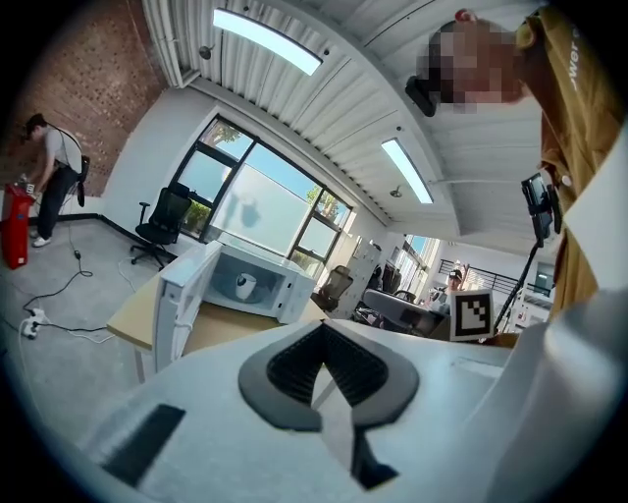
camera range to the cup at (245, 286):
56 centimetres
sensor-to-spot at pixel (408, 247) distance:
439 centimetres
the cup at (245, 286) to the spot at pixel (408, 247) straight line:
505 centimetres
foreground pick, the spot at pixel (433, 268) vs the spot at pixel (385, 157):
the spot at pixel (385, 157)
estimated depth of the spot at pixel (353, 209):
335 centimetres
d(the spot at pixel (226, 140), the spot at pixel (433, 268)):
765 centimetres
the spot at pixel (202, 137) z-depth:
181 centimetres
